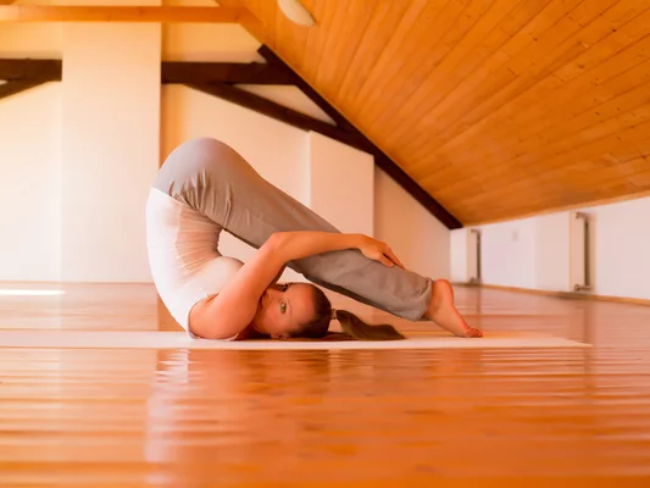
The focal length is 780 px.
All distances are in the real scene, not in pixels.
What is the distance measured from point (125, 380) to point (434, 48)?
13.0 feet

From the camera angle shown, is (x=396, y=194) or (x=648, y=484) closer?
(x=648, y=484)

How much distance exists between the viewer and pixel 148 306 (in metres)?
4.55

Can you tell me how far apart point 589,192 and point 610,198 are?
177mm

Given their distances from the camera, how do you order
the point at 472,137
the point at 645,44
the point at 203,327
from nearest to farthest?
the point at 203,327
the point at 645,44
the point at 472,137

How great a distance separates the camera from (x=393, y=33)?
541cm

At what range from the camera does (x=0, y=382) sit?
1.60m

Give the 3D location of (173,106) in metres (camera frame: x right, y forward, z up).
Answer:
(-1.68, 8.71, 1.52)

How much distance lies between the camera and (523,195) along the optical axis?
6.52 meters

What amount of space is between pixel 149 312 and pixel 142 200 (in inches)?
179

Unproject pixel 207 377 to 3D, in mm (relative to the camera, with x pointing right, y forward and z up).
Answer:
(-255, 1709, -291)

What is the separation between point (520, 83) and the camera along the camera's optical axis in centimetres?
470

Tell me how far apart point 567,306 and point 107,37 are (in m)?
5.94

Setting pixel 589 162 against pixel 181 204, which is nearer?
pixel 181 204

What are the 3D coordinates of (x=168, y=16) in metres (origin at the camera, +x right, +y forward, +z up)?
(-1.38, 6.93, 2.01)

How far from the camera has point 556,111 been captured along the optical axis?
4.70m

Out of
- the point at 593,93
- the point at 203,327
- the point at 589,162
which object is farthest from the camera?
the point at 589,162

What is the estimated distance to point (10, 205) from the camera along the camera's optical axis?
866 cm

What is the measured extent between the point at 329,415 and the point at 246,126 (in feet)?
25.2

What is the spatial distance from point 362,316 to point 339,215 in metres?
4.66

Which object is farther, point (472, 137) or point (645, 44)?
point (472, 137)

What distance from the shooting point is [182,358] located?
6.78ft

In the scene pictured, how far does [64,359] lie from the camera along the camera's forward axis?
2.02 metres
